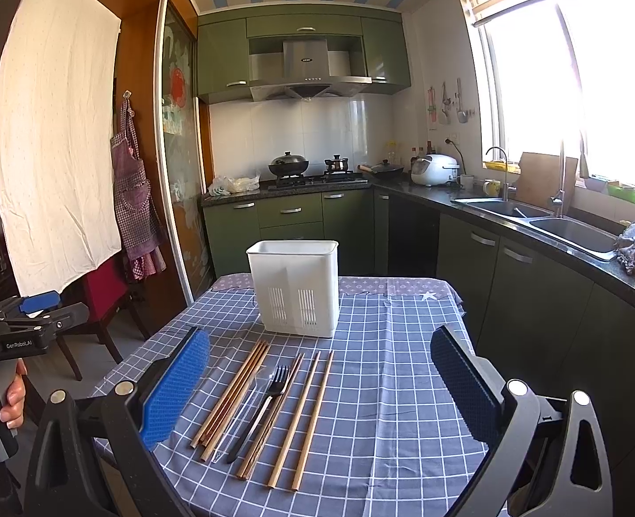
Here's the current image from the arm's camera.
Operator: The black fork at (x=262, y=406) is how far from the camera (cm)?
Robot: About 31.7 centimeters
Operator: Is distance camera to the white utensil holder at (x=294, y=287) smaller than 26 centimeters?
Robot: No
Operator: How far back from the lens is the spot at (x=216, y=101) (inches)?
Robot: About 76.1 inches
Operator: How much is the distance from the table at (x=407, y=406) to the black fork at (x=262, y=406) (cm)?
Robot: About 18.9 centimeters
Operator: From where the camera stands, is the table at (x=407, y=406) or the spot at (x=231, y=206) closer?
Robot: The table at (x=407, y=406)
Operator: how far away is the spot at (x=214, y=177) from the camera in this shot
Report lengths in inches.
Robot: About 88.2 inches
